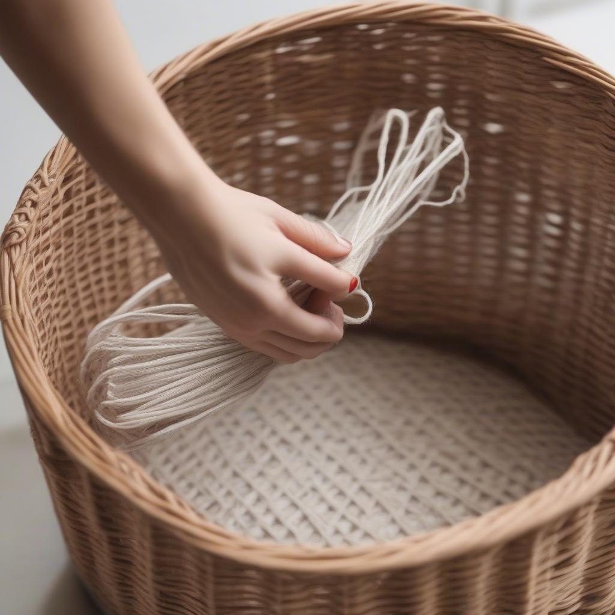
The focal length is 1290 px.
* **grip width for the skein of yarn:** 9.0 cm.
* **object length the skein of yarn:** 30.0 cm.
